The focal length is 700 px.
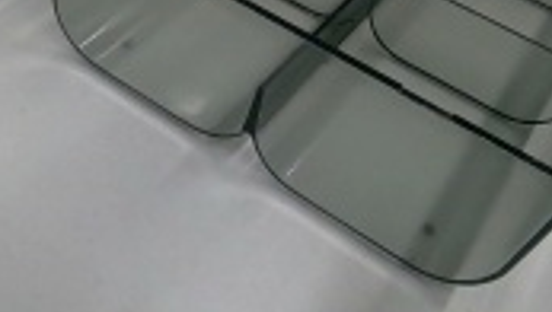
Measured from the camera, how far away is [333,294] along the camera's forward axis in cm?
15.4

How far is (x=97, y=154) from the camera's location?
0.162 meters

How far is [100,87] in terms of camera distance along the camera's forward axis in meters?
0.175

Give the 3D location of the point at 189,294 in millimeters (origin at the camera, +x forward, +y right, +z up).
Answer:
(146, -19, -29)

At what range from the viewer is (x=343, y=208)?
6.26 inches

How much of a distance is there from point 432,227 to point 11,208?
0.295 ft

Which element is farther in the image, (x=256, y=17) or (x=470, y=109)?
(x=470, y=109)

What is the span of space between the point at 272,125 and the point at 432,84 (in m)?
0.065

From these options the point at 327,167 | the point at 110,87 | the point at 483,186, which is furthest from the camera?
the point at 110,87

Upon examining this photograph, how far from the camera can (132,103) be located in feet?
0.571

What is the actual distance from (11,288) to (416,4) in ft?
0.478

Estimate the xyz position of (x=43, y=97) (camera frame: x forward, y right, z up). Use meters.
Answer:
(0.169, -0.059, 0.015)

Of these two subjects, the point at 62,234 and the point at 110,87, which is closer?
the point at 62,234

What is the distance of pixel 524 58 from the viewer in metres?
0.214

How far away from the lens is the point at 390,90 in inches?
5.09

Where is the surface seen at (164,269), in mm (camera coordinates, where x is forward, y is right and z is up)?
(148, -24, -24)

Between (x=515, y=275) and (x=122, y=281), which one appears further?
(x=515, y=275)

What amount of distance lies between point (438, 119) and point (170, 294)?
6.4cm

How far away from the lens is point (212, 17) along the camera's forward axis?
0.141 meters

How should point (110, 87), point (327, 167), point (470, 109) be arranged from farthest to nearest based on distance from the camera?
point (470, 109) → point (110, 87) → point (327, 167)

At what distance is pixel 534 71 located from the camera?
0.694 feet

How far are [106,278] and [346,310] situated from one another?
0.169ft
